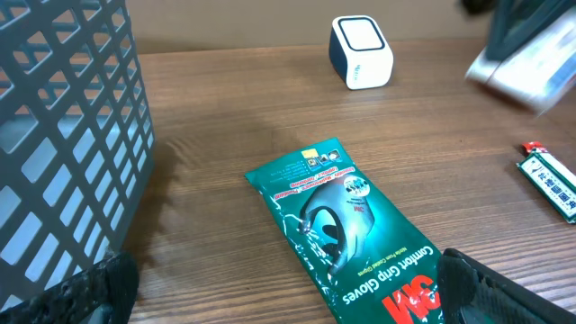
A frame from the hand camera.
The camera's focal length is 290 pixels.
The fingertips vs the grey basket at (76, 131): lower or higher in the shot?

Lower.

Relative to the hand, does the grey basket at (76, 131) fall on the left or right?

Left.

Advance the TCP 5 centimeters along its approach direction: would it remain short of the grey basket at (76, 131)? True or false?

True.

